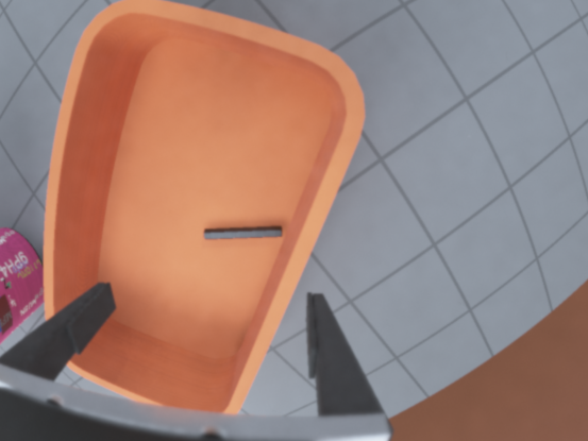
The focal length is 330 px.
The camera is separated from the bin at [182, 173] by 17 centimetres.
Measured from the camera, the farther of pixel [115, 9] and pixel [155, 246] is pixel [155, 246].
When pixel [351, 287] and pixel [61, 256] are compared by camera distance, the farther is pixel [351, 287].
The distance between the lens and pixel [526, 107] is 15 centimetres.
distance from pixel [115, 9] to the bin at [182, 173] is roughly 9 centimetres
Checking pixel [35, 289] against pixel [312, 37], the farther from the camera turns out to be pixel [35, 289].
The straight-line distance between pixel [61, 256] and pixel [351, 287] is 16 centimetres.
